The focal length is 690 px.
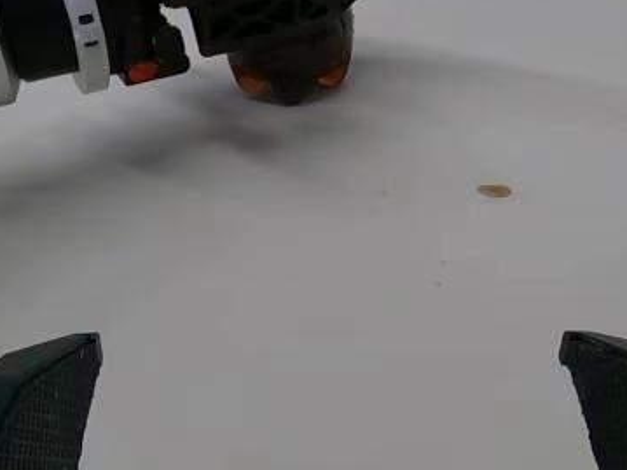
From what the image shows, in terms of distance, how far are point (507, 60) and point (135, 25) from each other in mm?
179

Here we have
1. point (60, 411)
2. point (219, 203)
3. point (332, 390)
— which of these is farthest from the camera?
point (219, 203)

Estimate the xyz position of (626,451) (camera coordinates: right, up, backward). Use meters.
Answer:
(0.039, -0.027, -0.089)

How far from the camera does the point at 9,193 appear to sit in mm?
307

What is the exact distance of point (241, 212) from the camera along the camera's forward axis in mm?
272

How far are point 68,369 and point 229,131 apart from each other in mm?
245

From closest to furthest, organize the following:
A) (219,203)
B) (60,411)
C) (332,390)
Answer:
(60,411) < (332,390) < (219,203)

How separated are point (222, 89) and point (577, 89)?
166 mm

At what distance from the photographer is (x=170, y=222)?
0.272 metres

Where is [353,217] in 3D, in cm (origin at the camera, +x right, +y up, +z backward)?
(1.4, 0.6, -26.3)

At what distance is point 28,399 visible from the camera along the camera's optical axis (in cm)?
7.3

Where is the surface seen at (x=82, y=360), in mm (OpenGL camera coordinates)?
(-32, -17, -93)

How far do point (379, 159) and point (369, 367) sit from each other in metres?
0.115

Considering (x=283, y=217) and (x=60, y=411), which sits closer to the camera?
(x=60, y=411)

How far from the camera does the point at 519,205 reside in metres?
0.260

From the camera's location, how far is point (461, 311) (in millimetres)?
217

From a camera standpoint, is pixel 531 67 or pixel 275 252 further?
pixel 531 67

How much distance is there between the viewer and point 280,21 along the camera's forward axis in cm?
29.6

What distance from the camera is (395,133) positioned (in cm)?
30.8

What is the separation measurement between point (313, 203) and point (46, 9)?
0.406ft

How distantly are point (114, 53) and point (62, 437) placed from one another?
225 millimetres

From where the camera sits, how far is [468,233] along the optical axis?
0.249 metres

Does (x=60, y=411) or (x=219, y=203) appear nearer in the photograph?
(x=60, y=411)
